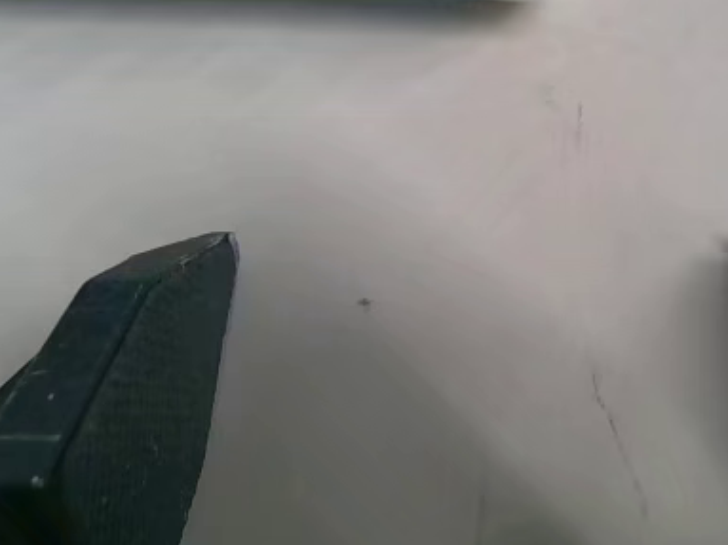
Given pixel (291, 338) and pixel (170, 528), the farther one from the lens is pixel (291, 338).
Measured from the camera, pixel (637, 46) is 12 cm away.
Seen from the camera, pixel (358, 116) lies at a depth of 12 cm.
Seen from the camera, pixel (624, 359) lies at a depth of 10 cm.
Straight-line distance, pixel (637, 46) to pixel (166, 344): 9 cm.
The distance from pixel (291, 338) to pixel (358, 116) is 4 cm.
